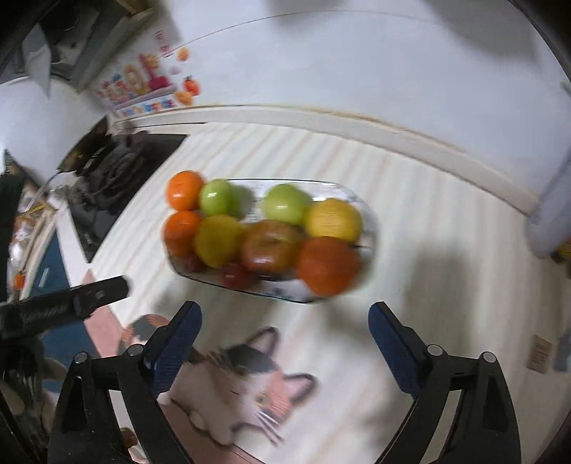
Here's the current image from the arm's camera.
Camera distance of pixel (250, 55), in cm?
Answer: 28.5 cm
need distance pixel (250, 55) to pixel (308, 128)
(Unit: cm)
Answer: 18.4 cm
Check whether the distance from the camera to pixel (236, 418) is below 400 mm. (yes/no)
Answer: yes
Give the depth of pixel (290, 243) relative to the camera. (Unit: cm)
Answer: 20.6 cm
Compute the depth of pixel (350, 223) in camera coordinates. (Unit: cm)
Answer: 20.9 cm
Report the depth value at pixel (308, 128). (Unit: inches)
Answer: 14.9 in
